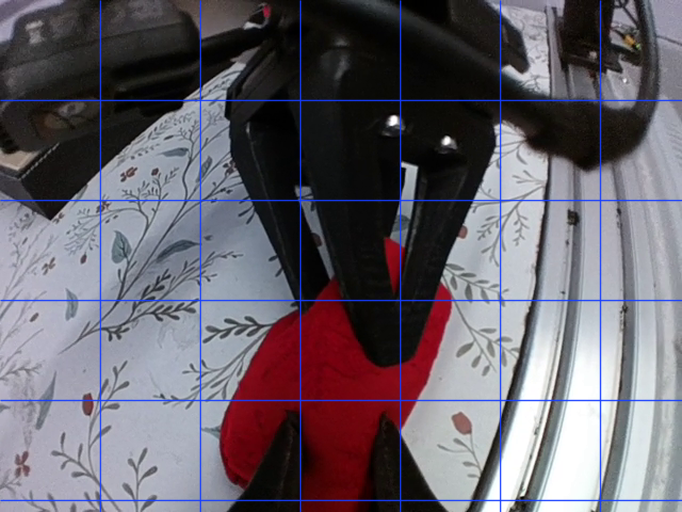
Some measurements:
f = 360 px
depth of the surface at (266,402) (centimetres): 9.3
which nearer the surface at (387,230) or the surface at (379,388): surface at (379,388)
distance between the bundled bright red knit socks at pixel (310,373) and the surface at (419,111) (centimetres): 7.3
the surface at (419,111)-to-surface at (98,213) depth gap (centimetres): 13.1
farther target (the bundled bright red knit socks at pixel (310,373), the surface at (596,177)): surface at (596,177)
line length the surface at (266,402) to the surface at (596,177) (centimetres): 20.9
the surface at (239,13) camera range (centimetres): 8.6
